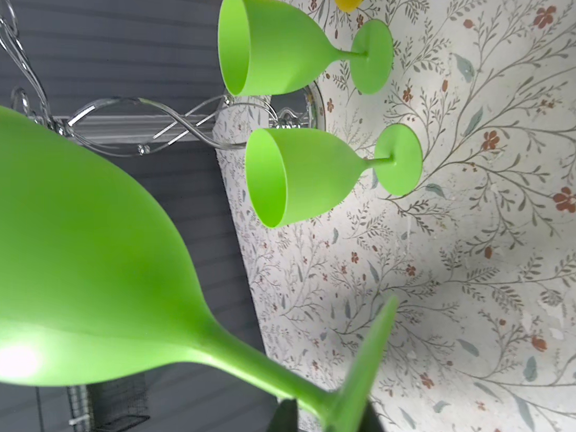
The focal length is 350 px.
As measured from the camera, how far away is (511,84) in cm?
26.4

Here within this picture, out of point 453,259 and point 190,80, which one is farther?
point 190,80

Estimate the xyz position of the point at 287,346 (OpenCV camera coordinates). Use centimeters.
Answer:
(0.2, 25.6, 74.1)

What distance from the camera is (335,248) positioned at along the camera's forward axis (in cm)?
52.7

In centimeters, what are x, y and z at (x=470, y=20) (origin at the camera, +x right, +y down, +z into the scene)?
(15.8, -15.8, 28.8)

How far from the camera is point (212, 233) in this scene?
941 mm

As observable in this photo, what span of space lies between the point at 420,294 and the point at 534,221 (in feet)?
0.504

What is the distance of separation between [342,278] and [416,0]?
0.345m

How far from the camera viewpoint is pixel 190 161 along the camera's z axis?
0.973 meters

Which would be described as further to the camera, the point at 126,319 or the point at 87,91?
the point at 87,91

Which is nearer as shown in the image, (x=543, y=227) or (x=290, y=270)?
(x=543, y=227)

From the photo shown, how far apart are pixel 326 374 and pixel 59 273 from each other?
575mm

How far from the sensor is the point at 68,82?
29.51 inches

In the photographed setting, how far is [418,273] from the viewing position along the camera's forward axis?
15.14 inches

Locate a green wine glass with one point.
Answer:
(6, 247)

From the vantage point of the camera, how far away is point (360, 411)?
0.259 ft

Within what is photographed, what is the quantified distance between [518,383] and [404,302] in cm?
14.2

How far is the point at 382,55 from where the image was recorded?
0.384 metres
